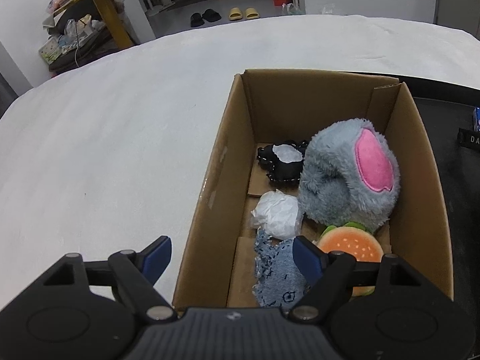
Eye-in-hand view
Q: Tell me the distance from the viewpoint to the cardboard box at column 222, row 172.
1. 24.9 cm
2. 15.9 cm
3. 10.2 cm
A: 2
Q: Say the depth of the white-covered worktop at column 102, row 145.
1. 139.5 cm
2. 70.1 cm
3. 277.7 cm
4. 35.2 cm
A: 4
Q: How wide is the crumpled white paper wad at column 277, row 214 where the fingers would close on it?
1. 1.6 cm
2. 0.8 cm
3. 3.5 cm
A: 3
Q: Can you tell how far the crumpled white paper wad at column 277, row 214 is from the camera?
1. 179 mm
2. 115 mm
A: 1
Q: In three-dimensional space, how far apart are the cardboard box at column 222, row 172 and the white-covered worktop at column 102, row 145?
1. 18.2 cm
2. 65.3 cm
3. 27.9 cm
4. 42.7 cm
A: 3
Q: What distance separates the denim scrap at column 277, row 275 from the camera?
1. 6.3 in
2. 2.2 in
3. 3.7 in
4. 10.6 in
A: 1
